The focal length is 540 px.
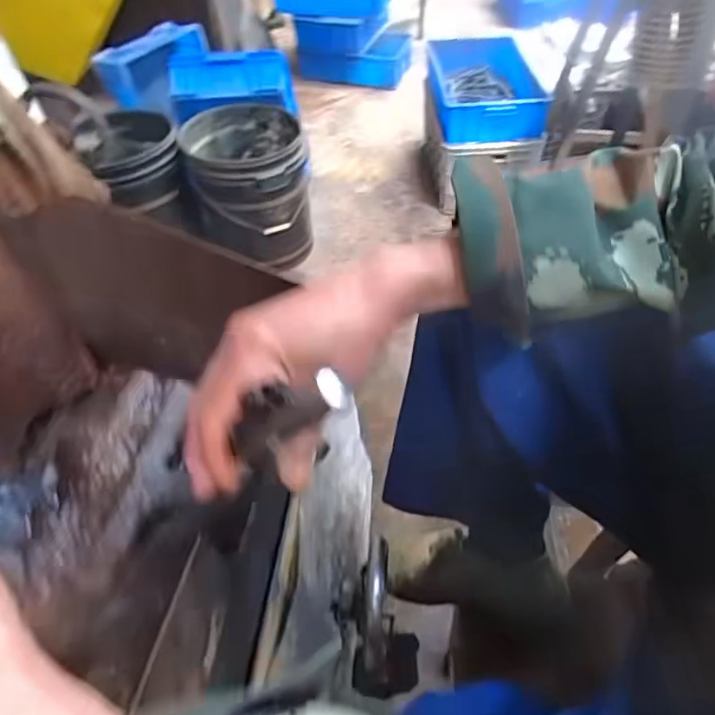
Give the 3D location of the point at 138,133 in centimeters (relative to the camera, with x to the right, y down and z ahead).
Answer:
(-73.0, -76.3, 189.2)

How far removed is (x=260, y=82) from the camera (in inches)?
68.86

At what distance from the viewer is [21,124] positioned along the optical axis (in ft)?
1.97

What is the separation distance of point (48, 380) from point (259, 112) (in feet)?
4.70

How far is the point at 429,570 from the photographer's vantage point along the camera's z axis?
2.240 ft

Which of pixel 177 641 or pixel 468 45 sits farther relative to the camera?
pixel 468 45

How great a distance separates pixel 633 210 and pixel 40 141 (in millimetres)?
623

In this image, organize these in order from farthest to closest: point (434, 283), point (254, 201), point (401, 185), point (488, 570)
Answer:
point (401, 185) → point (254, 201) → point (488, 570) → point (434, 283)

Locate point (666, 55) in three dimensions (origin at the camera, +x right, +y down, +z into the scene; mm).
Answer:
(1188, -1160, 1888)

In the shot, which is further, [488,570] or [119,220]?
[488,570]

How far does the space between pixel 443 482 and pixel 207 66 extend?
5.461ft

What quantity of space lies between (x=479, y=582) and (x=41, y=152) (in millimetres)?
698

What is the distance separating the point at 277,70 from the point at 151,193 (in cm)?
59.3

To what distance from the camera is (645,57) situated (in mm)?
1898

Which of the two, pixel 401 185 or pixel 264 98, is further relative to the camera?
pixel 401 185

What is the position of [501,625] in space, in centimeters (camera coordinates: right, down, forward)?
(18.9, 34.3, 69.9)

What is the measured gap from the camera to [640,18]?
5.801ft

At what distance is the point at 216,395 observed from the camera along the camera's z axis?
0.999 feet

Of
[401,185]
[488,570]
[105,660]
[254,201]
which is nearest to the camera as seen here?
[105,660]

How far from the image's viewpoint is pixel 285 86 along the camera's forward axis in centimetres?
178.1

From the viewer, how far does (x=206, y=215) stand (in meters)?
1.78

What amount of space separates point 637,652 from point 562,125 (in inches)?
87.15

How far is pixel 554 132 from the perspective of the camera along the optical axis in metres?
2.13
